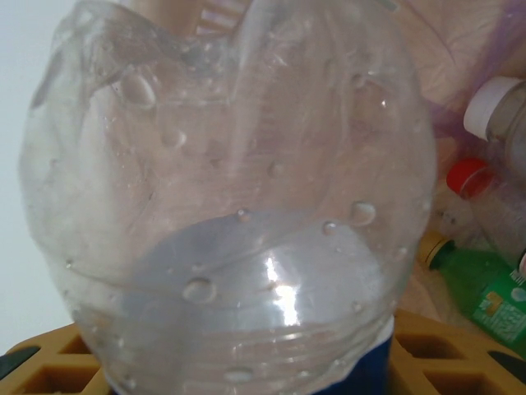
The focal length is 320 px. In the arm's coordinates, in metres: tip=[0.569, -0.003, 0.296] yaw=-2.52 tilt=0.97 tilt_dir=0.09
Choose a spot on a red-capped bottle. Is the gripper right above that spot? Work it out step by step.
Red-capped bottle: pixel (470, 177)
Spot straight below the gripper: (501, 237)
Error right in the picture ≈ -0.029 m
Error up in the picture ≈ 0.043 m
Picture right, in the arm's axes = (cos(yaw), sin(yaw)) = (cos(-2.52), sin(-2.52)) = (-0.813, -0.582)
Picture up, in the arm's axes = (-sin(yaw), cos(yaw)) = (0.582, -0.813)
Move = error right × picture right + error up × picture up = -0.029 × (-0.813, -0.582) + 0.043 × (0.582, -0.813) = (0.049, -0.018) m
New position = tip + move = (0.569, -0.003) + (0.049, -0.018) = (0.618, -0.021) m
Length of the move = √(0.049² + (-0.018)²) = 0.052 m
Lined up (within 0.02 m)? 0.052 ≥ 0.02, so no
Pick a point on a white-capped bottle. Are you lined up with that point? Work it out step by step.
White-capped bottle: pixel (493, 107)
Spot straight below the gripper: (501, 237)
Error right in the picture ≈ 0.001 m
Error up in the picture ≈ 0.085 m
Picture right, in the arm's axes = (cos(yaw), sin(yaw)) = (cos(-2.52), sin(-2.52)) = (-0.813, -0.582)
Picture up, in the arm's axes = (-sin(yaw), cos(yaw)) = (0.582, -0.813)
Move = error right × picture right + error up × picture up = 0.001 × (-0.813, -0.582) + 0.085 × (0.582, -0.813) = (0.049, -0.070) m
New position = tip + move = (0.569, -0.003) + (0.049, -0.070) = (0.618, -0.073) m
Length of the move = √(0.049² + (-0.070)²) = 0.085 m
Lined up (within 0.02 m)? 0.085 ≥ 0.02, so no
